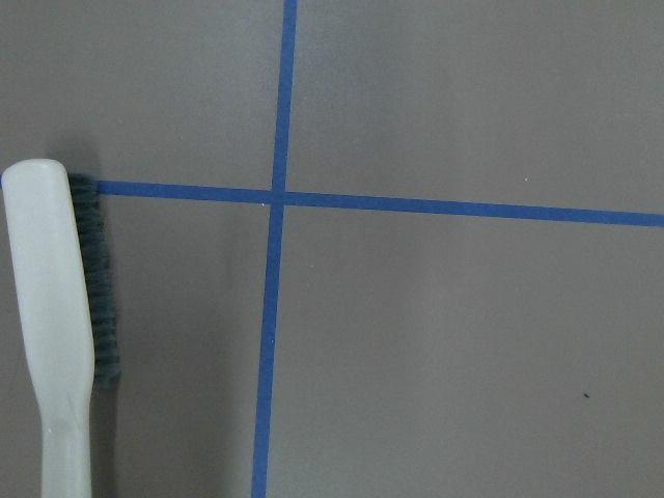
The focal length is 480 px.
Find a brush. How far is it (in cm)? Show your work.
Pixel: (52, 206)
Endpoints: (23, 333), (114, 321)
Span in the image = √((114 - 23)² + (333 - 321)²) = 92 px
Actual span ≈ 5.6 cm
Depth = focal length × actual span / span in the image = 480 × 5.6 / 92 = 29.2 cm
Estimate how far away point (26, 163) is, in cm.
29.3
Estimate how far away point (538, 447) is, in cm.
34.2
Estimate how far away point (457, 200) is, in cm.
35.8
